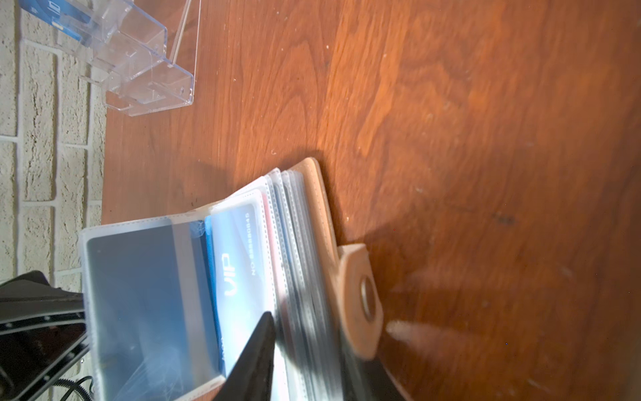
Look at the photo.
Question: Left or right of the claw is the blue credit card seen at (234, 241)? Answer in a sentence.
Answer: To line up with the blue credit card seen at (234, 241), the gripper must shift left.

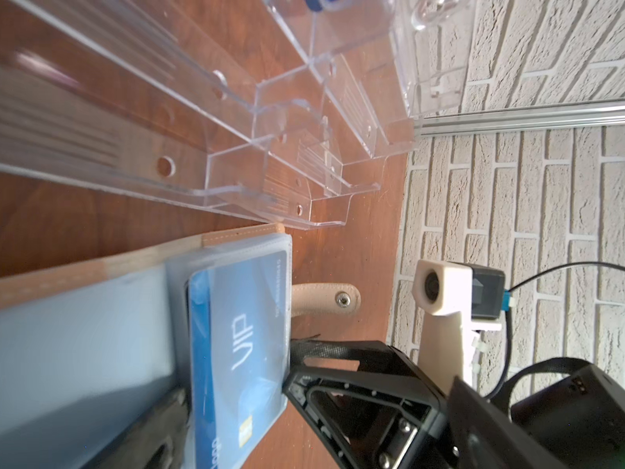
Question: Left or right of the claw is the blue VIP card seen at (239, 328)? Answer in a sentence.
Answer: To line up with the blue VIP card seen at (239, 328), the gripper must shift left.

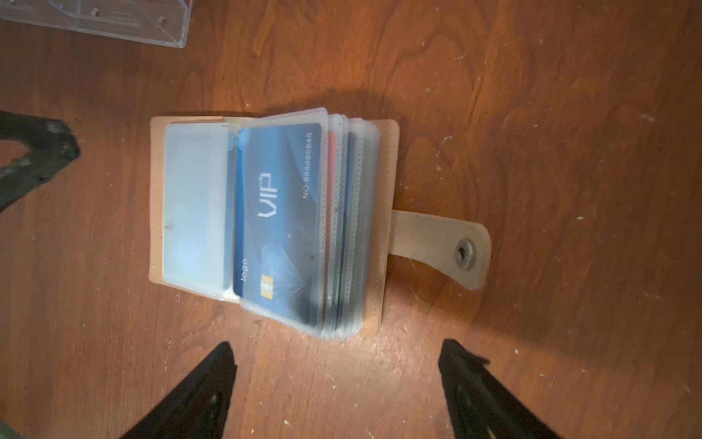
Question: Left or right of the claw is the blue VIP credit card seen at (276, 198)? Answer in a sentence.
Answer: To line up with the blue VIP credit card seen at (276, 198), the gripper must shift left.

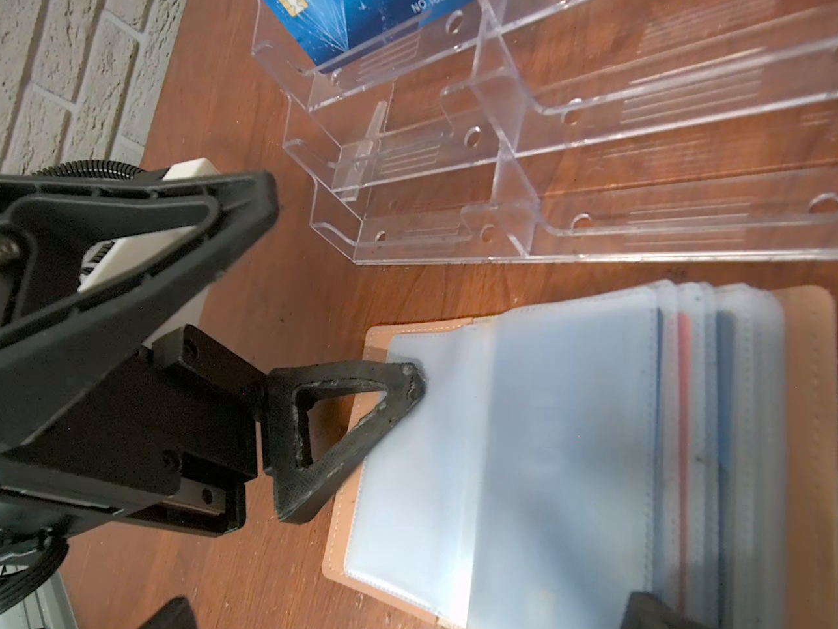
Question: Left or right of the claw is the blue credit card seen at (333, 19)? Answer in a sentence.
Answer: To line up with the blue credit card seen at (333, 19), the gripper must shift left.

